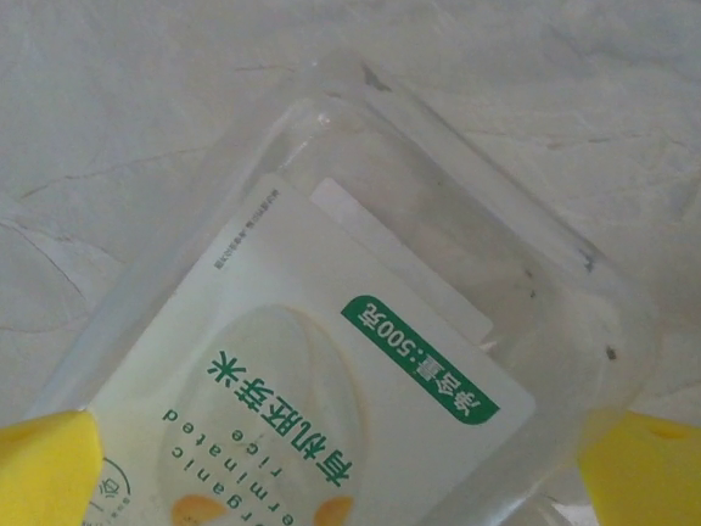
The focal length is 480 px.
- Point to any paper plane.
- No paper plane in this image
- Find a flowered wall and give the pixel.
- Not in this picture
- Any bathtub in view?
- No
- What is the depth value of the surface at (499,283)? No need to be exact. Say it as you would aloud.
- One hundred thirty millimetres
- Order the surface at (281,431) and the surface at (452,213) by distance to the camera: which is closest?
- The surface at (281,431)
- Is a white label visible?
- Yes
